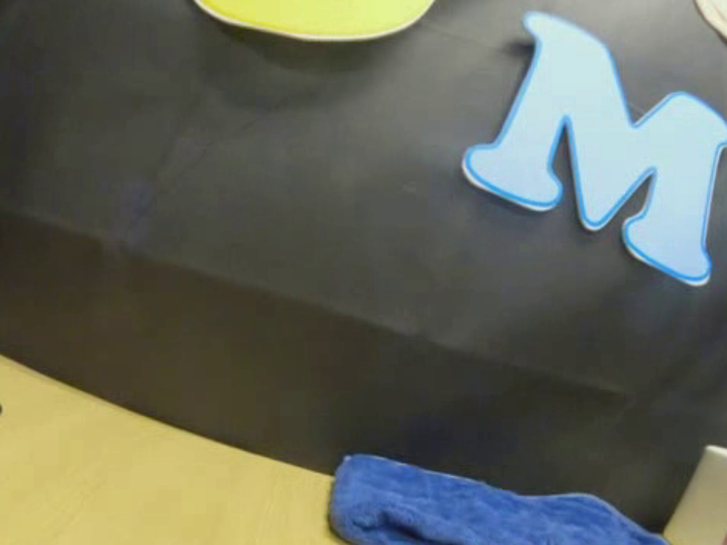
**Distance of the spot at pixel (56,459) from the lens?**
30.6 cm

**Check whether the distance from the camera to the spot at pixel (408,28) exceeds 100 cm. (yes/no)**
no

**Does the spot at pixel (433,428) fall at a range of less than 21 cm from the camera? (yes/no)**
no

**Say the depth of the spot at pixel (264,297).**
50.0 cm

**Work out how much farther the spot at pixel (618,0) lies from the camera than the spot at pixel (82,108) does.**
13.0 cm

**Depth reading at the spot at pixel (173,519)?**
29.0 cm

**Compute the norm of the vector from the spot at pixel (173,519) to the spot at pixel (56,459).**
11.4 cm

